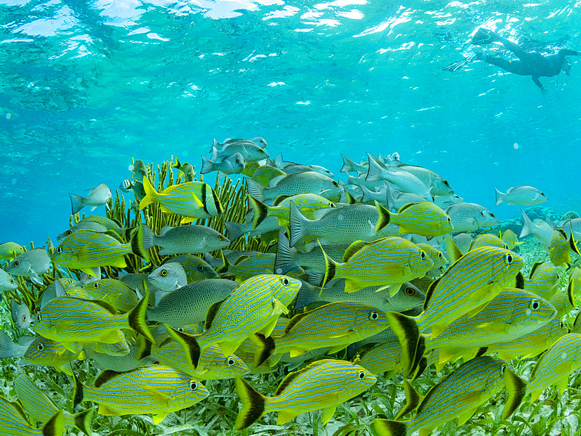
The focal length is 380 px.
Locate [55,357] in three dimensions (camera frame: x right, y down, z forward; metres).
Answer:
(-1.75, 1.04, 2.81)

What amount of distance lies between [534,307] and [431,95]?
32.3m

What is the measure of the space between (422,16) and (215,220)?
20.0 metres

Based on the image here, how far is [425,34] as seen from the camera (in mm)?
21709

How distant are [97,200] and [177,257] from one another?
2433mm

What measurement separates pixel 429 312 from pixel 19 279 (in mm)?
5421

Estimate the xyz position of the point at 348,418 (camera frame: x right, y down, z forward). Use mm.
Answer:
(420, 1461, 2844)

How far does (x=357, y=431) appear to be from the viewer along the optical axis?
2.60 meters

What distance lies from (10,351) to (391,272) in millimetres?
2691

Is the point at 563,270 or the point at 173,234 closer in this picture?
the point at 173,234

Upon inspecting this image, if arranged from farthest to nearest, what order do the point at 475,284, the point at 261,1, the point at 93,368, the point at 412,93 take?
the point at 412,93, the point at 261,1, the point at 93,368, the point at 475,284

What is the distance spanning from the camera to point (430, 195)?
411 centimetres

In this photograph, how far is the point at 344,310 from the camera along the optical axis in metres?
2.18

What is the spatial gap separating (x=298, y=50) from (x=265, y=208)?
2043cm

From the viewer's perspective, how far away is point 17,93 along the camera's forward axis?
72.7 feet

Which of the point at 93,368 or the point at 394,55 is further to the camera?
the point at 394,55

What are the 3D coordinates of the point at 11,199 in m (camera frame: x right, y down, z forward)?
(-37.31, -2.44, 50.12)

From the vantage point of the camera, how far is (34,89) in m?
21.8

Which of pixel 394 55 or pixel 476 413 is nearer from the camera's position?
pixel 476 413

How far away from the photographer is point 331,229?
9.05 feet

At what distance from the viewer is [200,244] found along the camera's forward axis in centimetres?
297

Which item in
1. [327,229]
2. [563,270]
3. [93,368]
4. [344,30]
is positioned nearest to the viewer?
[327,229]

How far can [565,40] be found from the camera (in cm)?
2509
